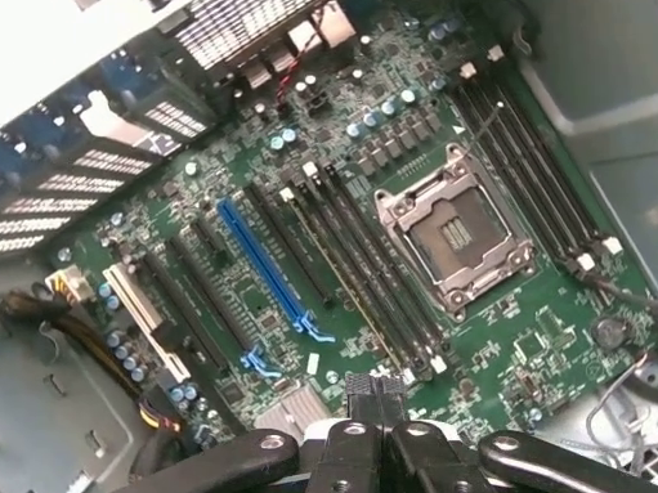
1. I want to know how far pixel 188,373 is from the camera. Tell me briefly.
Close to 12.8 inches.
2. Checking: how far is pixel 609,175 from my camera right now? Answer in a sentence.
It's about 12.0 inches away.
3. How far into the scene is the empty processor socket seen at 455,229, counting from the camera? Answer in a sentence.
I'd estimate 13.1 inches.
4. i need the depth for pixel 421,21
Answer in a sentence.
I'd estimate 12.7 inches.
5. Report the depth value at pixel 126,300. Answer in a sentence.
It's 12.7 inches away.
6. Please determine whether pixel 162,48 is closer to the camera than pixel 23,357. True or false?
true
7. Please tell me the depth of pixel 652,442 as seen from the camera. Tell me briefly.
Roughly 14.0 inches from the viewpoint.
